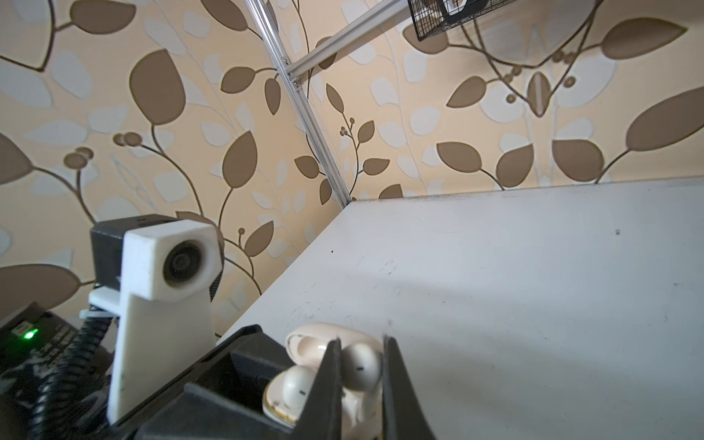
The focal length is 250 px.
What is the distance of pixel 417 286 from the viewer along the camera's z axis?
0.437 metres

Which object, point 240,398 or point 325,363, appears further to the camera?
point 240,398

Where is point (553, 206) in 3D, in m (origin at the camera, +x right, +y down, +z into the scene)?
(0.359, -0.011, 0.461)

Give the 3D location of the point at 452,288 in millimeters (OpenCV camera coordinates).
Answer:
(150, 115, 404)

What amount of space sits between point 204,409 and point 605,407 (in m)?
0.331

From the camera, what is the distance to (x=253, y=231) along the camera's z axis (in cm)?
67.7

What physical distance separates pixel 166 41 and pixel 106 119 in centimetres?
20.6

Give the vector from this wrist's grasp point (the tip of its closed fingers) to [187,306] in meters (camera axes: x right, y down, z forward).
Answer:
(-0.092, -0.004, 0.037)

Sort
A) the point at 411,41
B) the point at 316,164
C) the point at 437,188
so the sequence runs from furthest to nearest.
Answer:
1. the point at 316,164
2. the point at 437,188
3. the point at 411,41

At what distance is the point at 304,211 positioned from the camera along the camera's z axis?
0.807 meters

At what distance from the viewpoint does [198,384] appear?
118 mm

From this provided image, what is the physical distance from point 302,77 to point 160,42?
33.8cm

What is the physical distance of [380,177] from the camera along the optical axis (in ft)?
2.582

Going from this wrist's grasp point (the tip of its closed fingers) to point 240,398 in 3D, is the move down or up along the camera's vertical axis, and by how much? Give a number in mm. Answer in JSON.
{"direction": "down", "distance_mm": 45}

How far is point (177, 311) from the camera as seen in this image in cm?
12.7

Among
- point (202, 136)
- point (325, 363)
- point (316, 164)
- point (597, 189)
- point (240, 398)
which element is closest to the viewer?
point (325, 363)

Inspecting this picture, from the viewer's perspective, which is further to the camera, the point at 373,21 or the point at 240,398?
the point at 373,21

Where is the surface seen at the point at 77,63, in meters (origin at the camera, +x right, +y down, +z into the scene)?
(-0.506, -0.248, 0.439)

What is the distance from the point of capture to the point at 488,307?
0.353 meters

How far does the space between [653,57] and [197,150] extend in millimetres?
854

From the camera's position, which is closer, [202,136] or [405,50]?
[405,50]

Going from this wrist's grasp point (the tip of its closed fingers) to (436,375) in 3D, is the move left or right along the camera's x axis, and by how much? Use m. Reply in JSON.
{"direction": "right", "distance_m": 0.096}

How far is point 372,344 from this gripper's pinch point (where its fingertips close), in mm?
7

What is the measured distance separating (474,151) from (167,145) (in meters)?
0.693

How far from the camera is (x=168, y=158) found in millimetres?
538

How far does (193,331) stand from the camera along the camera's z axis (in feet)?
0.451

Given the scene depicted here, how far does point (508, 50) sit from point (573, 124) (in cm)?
17.7
